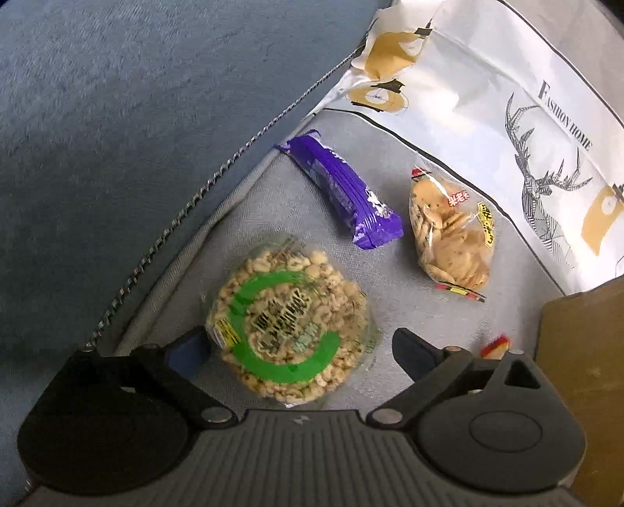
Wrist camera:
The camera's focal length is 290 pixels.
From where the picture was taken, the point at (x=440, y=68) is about 10.9 inches away.
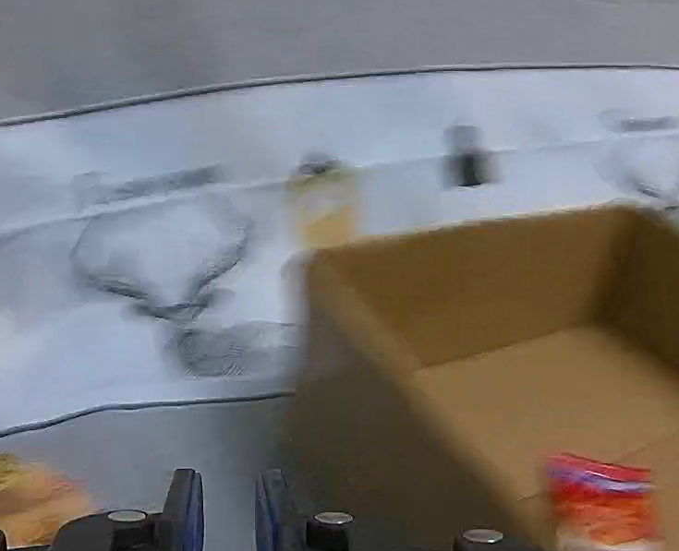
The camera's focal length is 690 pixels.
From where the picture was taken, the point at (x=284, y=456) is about 16.3 inches away.
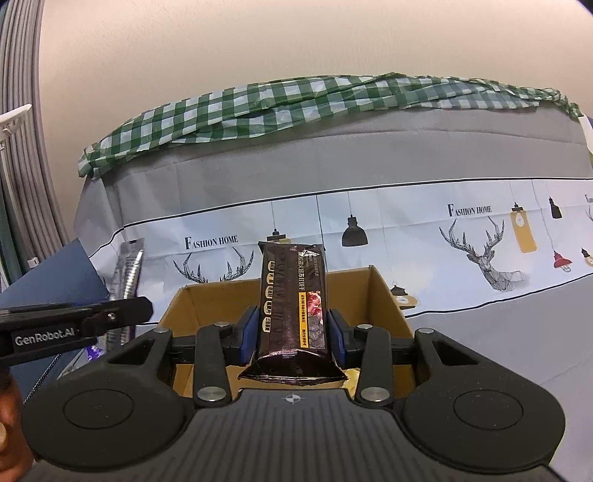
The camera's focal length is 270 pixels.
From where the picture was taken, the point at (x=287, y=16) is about 23.3 inches away.
